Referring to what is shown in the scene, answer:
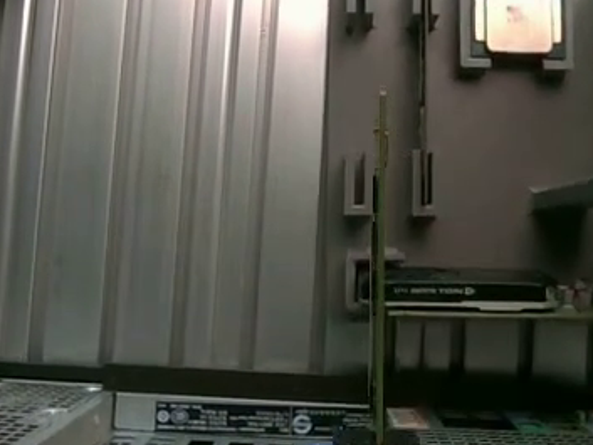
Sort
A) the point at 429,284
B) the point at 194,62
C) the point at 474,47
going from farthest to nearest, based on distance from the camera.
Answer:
the point at 194,62
the point at 474,47
the point at 429,284

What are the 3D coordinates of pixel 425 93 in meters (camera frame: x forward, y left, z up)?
(0.370, -0.074, 0.074)

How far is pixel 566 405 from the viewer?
14.09 inches

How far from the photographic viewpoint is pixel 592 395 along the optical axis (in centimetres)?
35.7

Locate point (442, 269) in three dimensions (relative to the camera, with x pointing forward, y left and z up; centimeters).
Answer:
(33.1, -7.4, -2.4)

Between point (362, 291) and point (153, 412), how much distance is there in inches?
5.27

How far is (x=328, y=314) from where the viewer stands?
37.4cm

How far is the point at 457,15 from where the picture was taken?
37.3cm

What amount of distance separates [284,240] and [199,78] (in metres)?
0.107

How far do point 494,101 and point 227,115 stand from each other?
0.506 feet

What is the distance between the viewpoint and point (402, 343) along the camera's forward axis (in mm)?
376

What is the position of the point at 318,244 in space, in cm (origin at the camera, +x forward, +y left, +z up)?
(37.6, -1.3, -1.2)

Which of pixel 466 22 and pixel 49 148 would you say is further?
pixel 49 148

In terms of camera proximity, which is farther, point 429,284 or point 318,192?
point 318,192

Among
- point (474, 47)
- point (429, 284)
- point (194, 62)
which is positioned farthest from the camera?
point (194, 62)

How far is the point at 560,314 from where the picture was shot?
292mm

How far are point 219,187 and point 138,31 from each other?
0.104 meters

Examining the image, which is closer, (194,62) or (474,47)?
(474,47)

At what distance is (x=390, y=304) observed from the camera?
0.984 feet

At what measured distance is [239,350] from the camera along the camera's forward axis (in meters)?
0.375

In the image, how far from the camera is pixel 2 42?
1.292 ft

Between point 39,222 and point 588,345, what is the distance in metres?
0.323

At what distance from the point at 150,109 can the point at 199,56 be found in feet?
0.138
